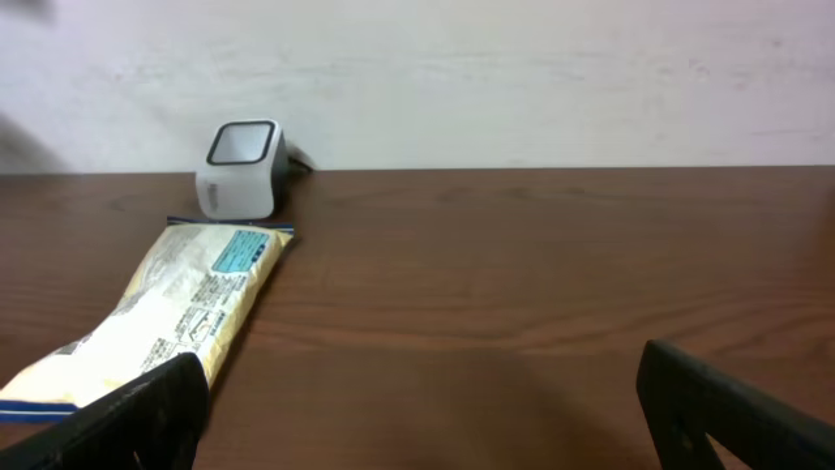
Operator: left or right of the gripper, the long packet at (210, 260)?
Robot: Left, judging by the image.
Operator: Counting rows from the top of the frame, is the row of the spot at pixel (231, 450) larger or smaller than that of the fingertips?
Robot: The row number is larger for the spot at pixel (231, 450).
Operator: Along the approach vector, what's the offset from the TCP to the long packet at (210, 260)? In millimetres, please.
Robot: 254 mm in the pointing direction.
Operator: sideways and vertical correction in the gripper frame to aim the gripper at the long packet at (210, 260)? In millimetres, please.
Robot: You'd move 180 mm left and 104 mm down.
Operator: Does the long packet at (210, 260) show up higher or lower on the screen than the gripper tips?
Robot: The long packet at (210, 260) is higher in the shot.
